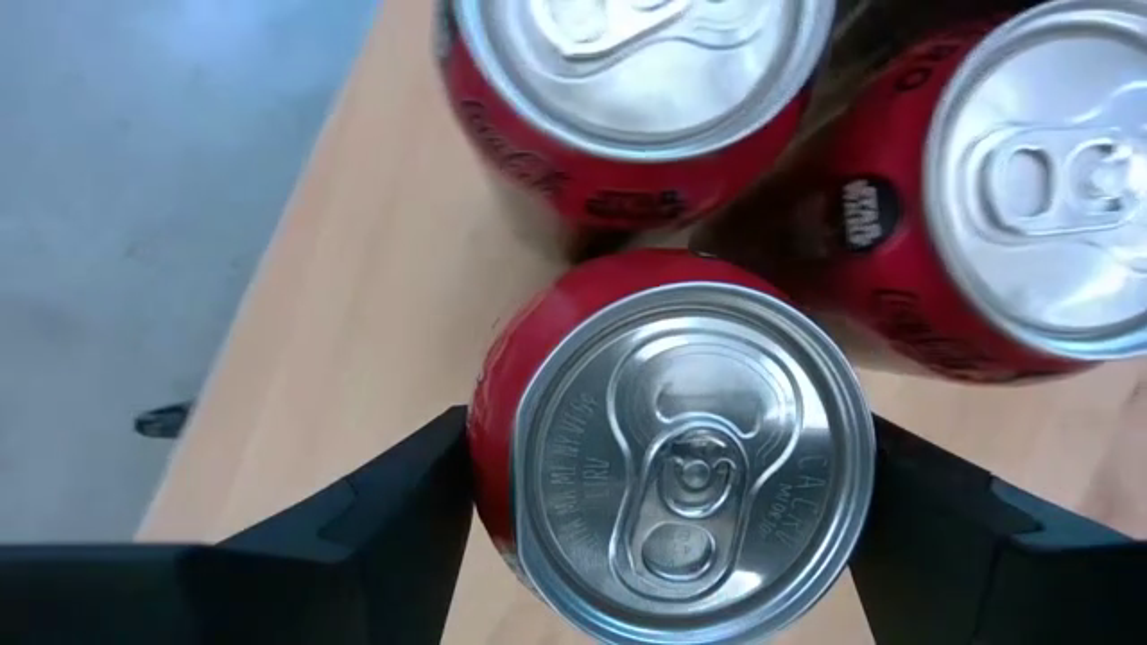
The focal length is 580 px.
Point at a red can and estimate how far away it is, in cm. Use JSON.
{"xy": [950, 240], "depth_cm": 8.2}
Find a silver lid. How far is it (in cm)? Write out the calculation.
Location: (694, 445)
Endpoints: (515, 463), (873, 463)
Size in the image = 873 − 515 = 358 px
True size ≈ 4.9 cm
Depth = focal length × true size / size in the image = 580 × 4.9 / 358 = 7.9 cm
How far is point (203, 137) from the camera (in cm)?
107.7
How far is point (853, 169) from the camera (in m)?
0.10
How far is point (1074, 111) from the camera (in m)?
0.08
